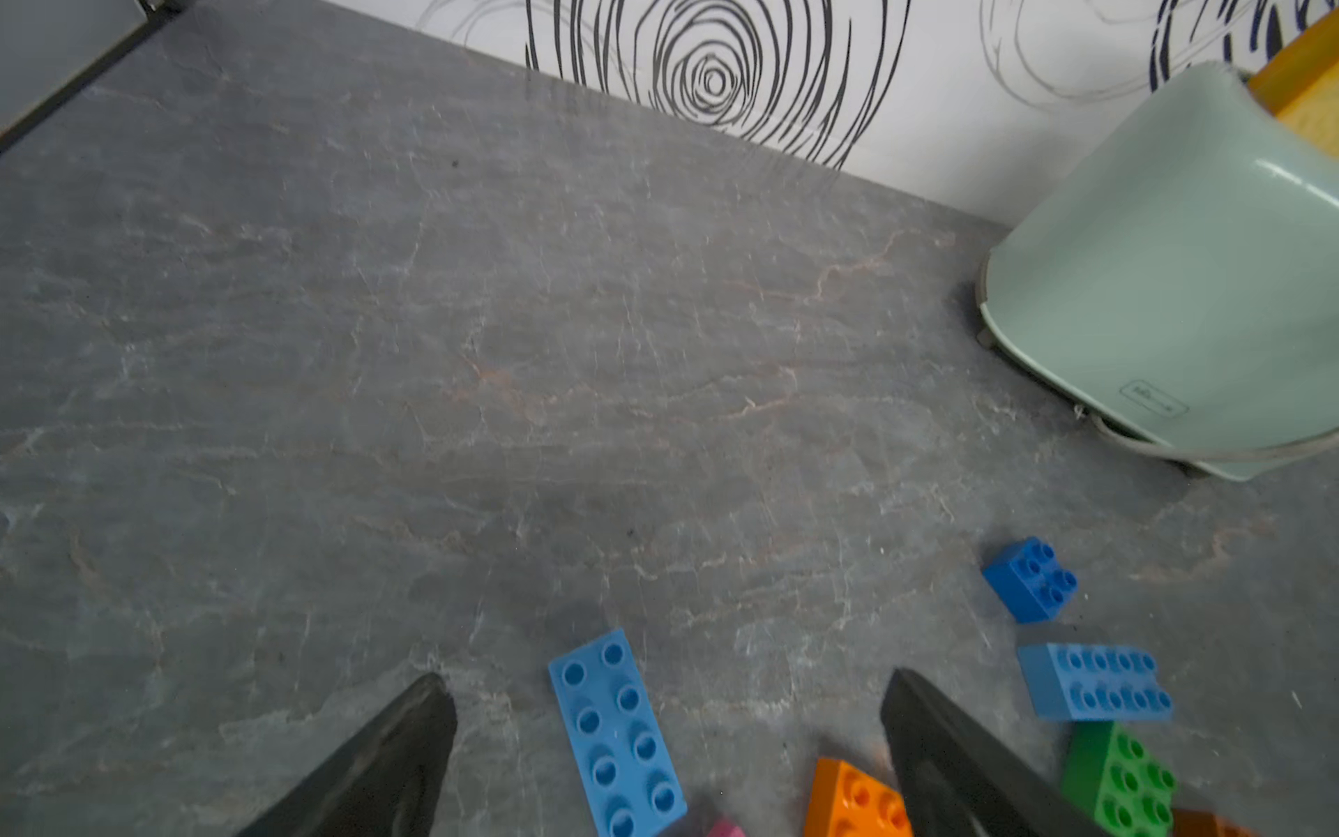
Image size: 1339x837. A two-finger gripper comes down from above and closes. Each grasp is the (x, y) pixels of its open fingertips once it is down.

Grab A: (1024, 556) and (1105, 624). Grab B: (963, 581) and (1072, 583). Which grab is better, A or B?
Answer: B

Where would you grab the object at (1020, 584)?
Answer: [[976, 549], [1061, 614]]

